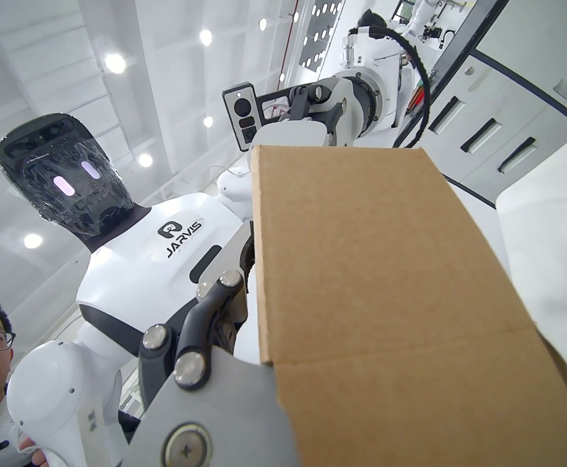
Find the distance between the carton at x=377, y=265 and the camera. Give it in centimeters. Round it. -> 7
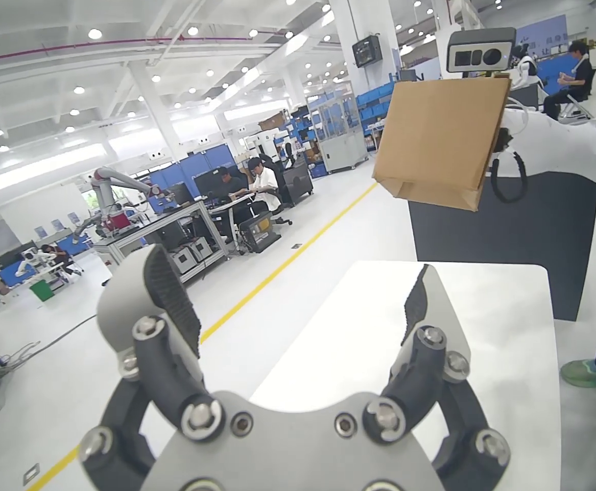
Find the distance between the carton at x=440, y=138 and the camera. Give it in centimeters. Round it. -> 17
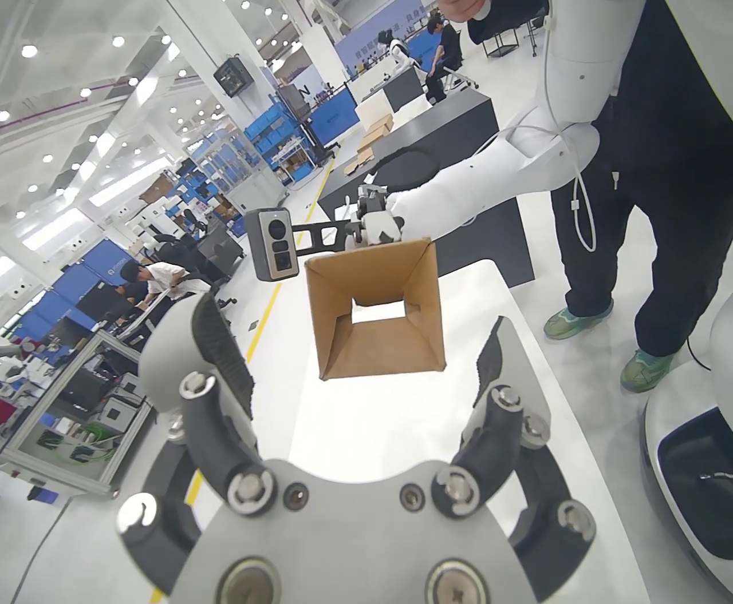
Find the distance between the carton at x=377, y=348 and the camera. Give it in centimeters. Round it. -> 18
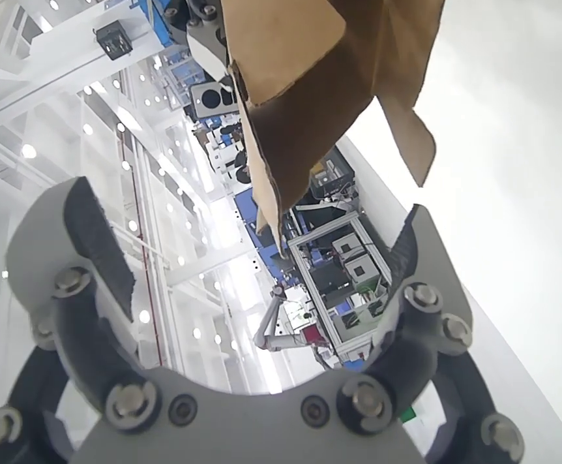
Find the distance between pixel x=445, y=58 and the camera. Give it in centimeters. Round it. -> 30
